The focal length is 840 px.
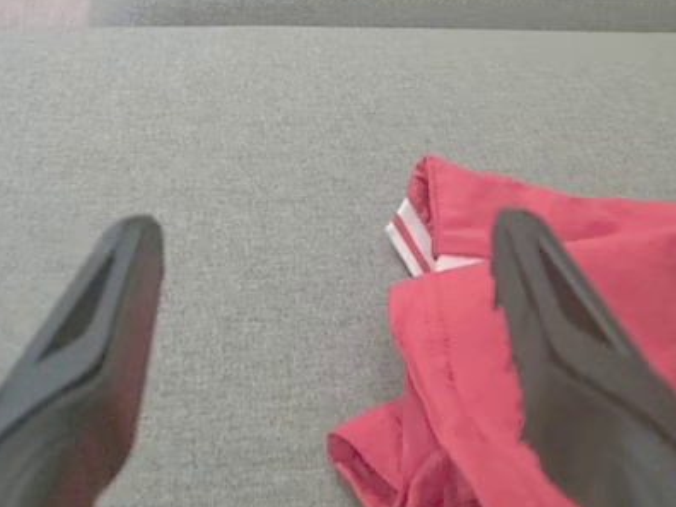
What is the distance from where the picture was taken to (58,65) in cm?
43.5

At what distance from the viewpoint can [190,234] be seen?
0.321 m

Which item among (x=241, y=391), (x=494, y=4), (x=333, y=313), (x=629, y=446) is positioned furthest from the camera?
(x=494, y=4)

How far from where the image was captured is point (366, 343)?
11.27 inches

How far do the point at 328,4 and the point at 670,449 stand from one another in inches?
24.27

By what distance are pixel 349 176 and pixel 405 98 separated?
3.25 inches

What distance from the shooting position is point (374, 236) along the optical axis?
0.328 meters

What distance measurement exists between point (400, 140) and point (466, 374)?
16.6 cm

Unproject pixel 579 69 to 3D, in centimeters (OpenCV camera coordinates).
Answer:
(13.7, -10.5, 46.5)

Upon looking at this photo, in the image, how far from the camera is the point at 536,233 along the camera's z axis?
98 millimetres

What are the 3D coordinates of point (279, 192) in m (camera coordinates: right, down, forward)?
(-0.024, -0.026, 0.345)

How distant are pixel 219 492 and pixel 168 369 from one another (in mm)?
47

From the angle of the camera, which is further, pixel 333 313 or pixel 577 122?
pixel 577 122

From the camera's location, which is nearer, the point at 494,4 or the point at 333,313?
the point at 333,313

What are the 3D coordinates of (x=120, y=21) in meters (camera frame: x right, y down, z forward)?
(-0.178, -0.190, 0.663)

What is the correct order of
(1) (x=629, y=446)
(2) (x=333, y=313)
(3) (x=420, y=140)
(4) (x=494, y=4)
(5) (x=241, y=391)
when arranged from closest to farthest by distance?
(1) (x=629, y=446) < (5) (x=241, y=391) < (2) (x=333, y=313) < (3) (x=420, y=140) < (4) (x=494, y=4)

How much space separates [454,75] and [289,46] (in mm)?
98

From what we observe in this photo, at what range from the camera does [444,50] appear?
0.481 m

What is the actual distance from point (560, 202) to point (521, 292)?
0.759 feet

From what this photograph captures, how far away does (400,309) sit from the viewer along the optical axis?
259 millimetres

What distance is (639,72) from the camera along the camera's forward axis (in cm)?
46.7

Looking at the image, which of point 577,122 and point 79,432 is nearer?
point 79,432

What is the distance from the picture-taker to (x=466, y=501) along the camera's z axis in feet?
0.737
